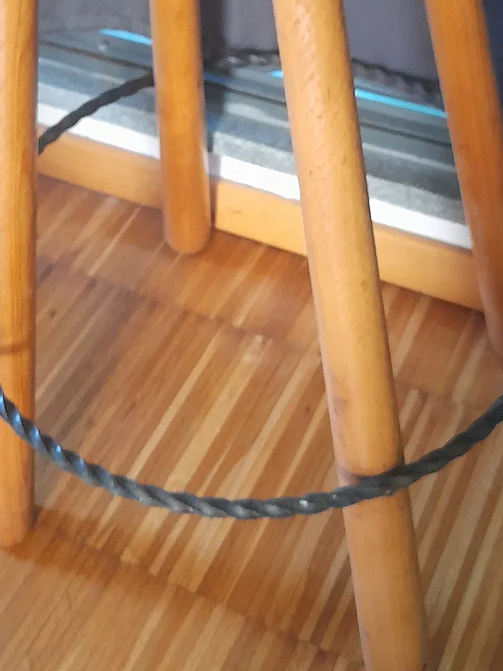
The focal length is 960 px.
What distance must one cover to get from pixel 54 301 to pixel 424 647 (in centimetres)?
44

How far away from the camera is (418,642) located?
0.59 metres

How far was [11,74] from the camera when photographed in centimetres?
50

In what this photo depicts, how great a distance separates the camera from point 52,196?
37.6 inches

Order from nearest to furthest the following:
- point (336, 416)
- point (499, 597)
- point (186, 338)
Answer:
point (336, 416)
point (499, 597)
point (186, 338)

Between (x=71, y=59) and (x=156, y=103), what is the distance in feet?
0.54

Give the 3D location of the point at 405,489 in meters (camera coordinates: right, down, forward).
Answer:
(0.08, 0.08, 0.53)

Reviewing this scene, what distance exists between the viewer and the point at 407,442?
0.75 m

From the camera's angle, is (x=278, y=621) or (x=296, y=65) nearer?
(x=296, y=65)

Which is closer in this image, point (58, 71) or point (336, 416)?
point (336, 416)

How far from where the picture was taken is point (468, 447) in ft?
1.77

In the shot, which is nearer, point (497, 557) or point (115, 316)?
point (497, 557)

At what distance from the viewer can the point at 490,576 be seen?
69 centimetres

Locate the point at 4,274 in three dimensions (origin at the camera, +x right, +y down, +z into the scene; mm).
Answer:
(-146, -37, 574)

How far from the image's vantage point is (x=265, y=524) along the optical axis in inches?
28.5

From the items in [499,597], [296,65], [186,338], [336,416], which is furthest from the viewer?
[186,338]

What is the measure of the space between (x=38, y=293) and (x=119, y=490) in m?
0.36

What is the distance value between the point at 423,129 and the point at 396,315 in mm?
166

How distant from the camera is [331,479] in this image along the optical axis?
743mm

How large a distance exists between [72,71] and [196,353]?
281 millimetres

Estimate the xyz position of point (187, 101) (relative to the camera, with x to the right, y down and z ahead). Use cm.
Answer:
(-5, -18, 73)

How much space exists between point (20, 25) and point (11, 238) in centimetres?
13

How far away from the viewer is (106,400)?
80 centimetres
